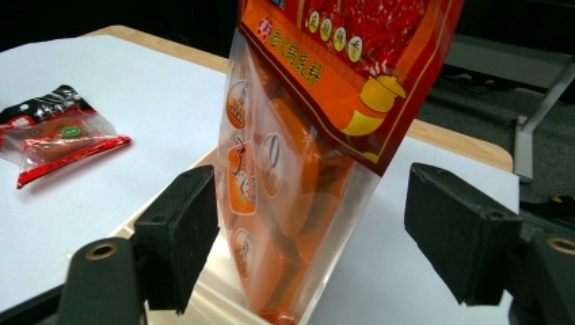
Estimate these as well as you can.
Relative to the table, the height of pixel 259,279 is five centimetres.
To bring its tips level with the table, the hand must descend fifteen centimetres.
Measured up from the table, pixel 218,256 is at zero centimetres.
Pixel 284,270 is eight centimetres above the table.
